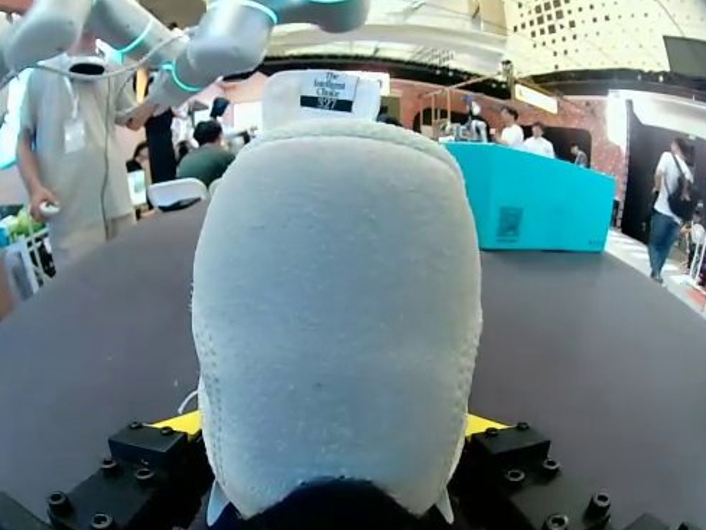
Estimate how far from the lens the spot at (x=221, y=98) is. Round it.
Roughly 2.59 m from the viewpoint.
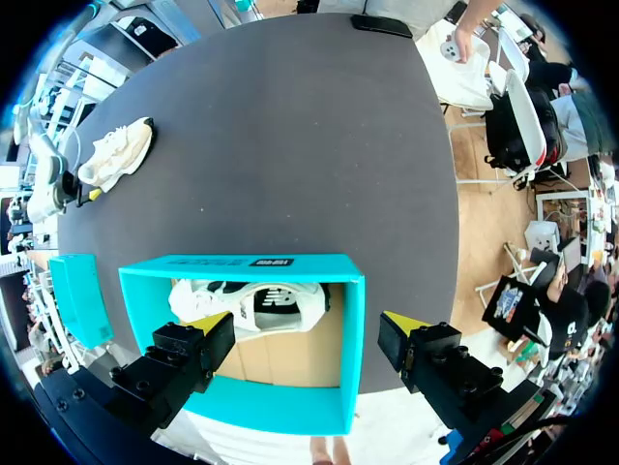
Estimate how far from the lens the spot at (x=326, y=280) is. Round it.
Roughly 0.20 m from the viewpoint.
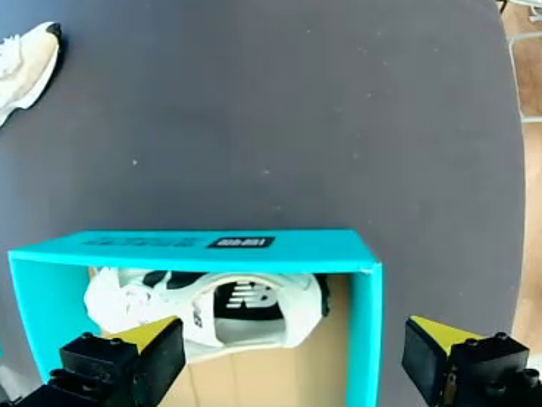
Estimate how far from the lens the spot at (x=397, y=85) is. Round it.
Roughly 0.32 m from the viewpoint.
